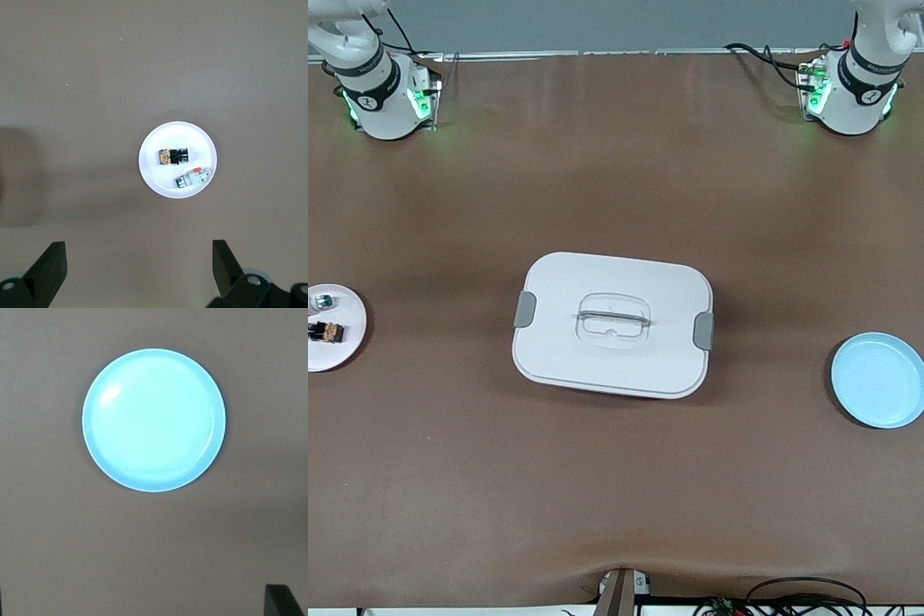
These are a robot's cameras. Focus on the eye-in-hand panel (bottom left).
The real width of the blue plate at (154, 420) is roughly 7.4 in.
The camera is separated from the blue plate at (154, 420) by 23.4 in.
